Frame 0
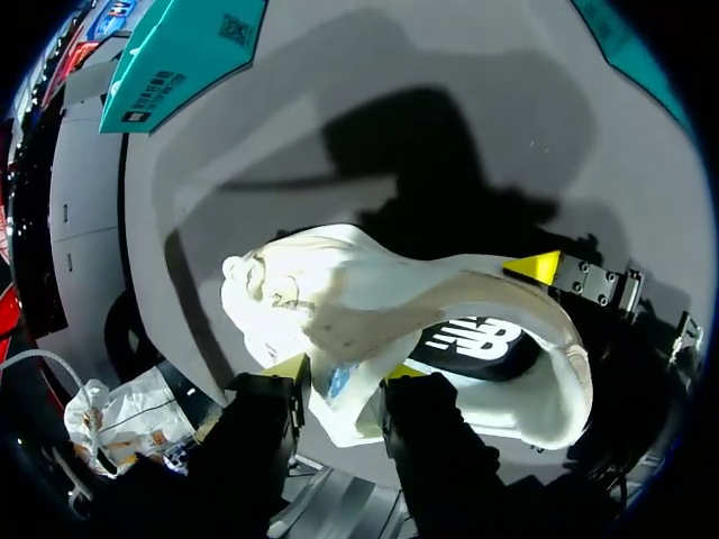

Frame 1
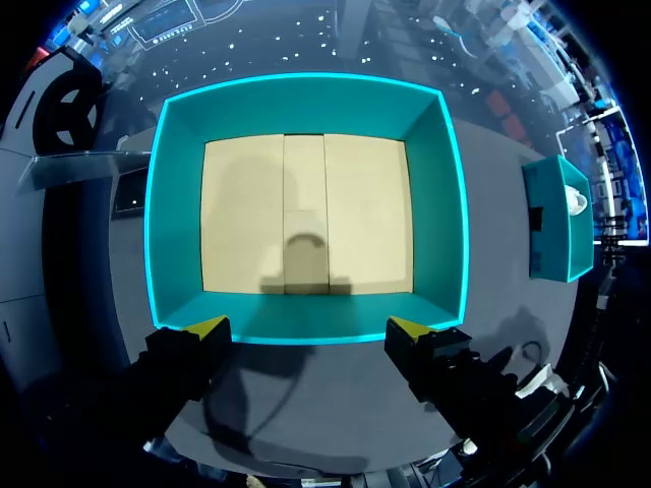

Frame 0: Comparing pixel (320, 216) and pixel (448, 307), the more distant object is pixel (320, 216).
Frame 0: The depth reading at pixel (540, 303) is 8.3 cm.
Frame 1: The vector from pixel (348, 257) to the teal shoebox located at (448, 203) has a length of 17.0 cm.
